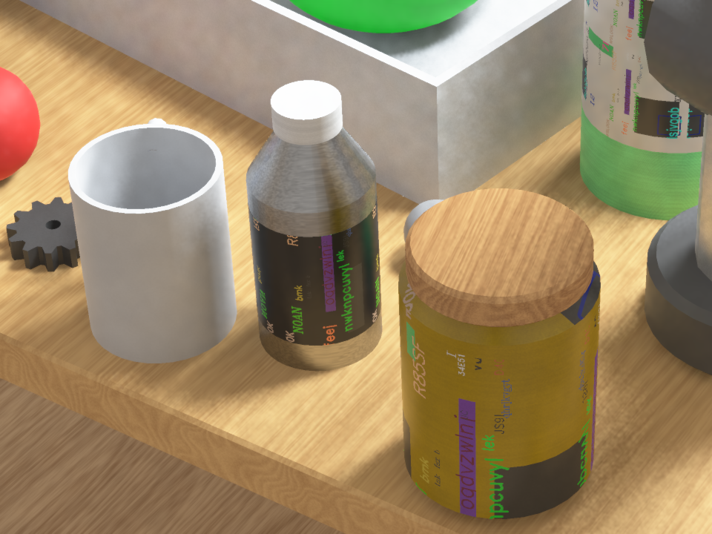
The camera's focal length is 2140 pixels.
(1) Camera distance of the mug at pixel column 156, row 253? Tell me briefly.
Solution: Its depth is about 935 millimeters.
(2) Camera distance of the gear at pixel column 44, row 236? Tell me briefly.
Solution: Its depth is about 1034 millimeters.
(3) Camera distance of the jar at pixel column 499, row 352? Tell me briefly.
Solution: Its depth is about 823 millimeters.
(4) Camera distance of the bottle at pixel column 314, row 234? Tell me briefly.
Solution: Its depth is about 918 millimeters.
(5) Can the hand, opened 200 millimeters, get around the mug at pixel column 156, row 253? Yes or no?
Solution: Yes
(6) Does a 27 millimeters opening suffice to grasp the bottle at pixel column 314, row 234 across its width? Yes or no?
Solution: No
